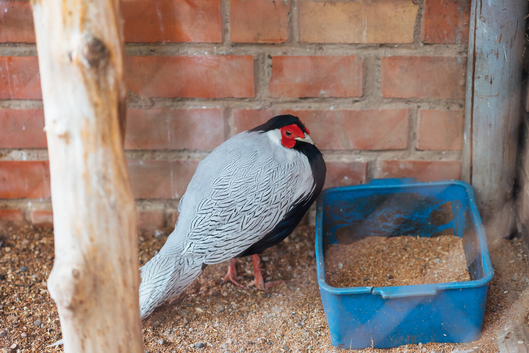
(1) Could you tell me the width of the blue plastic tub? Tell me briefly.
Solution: Around 23.5cm, I'd say.
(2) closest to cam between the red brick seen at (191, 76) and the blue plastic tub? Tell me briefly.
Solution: I'd say the blue plastic tub.
